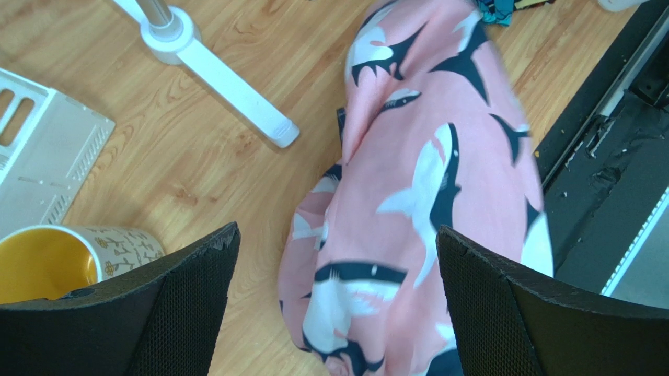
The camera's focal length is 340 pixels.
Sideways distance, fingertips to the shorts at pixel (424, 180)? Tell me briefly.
Should be 0.062 meters to the right.
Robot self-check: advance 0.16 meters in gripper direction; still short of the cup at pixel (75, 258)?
No
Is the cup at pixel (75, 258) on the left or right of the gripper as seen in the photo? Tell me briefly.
Looks like left.
